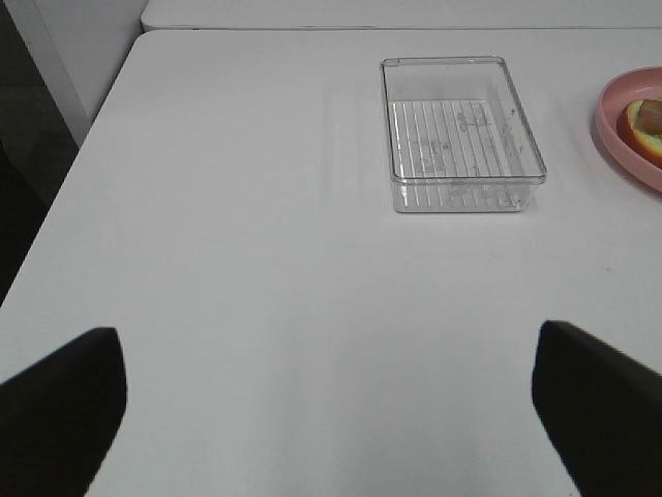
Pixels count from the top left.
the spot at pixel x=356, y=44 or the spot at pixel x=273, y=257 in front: the spot at pixel x=273, y=257
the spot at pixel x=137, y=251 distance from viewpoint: 18 in
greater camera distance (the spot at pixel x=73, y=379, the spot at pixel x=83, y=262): the spot at pixel x=83, y=262
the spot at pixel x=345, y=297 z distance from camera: 16 in
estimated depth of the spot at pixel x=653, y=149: 20 in
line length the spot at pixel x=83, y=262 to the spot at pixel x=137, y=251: 2 in
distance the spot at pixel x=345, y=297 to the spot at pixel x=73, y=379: 13 in
